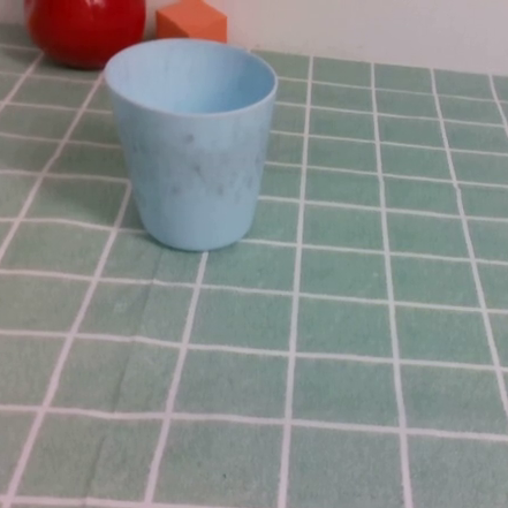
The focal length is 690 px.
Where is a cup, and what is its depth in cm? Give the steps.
Position in the image: (192, 100)
Edges: (164, 243), (197, 40)
Apparent size = √((197 − 164)² + (243 − 40)²) = 206 px
Physical size ≈ 10.6 cm
Distance from the camera = focal length × physical size ÷ apparent size = 690 × 10.6 ÷ 206 = 35.5 cm
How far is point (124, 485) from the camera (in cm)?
26.4
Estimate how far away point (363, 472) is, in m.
0.283
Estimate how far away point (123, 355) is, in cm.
31.3
